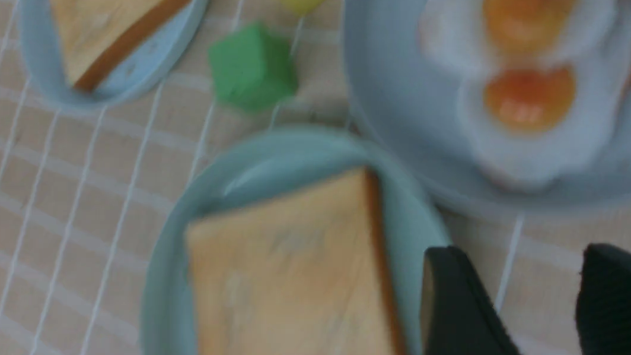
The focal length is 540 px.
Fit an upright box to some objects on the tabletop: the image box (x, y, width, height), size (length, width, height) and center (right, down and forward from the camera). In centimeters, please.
green block: [209, 23, 89, 89]; [3.7, 3.7, 3.5]; [-3.3, -5.9, 30.7] cm

